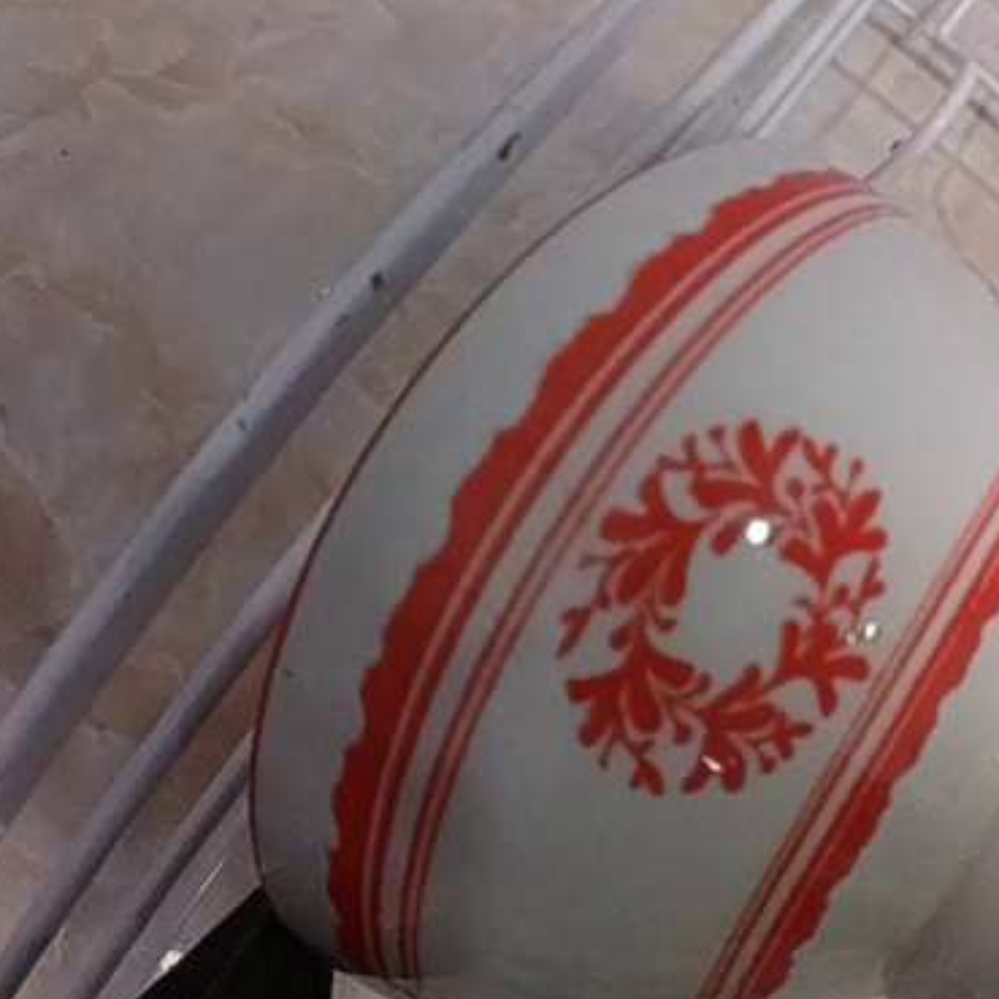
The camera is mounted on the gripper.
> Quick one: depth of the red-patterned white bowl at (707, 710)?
65 millimetres
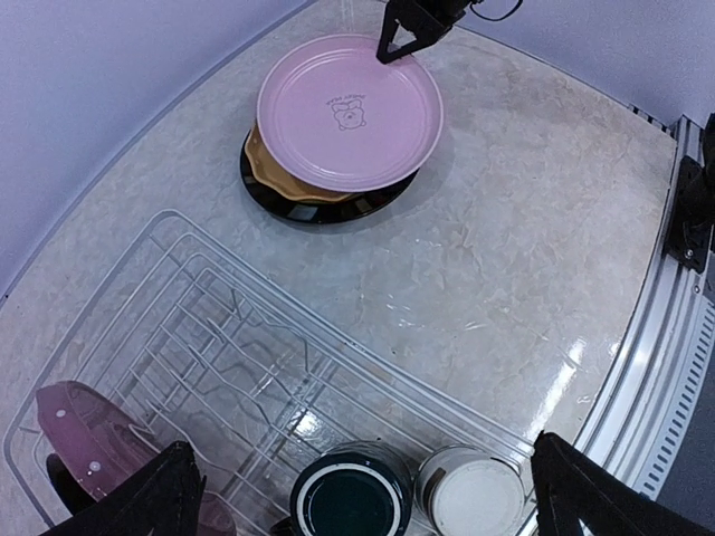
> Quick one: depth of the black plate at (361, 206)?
418 millimetres
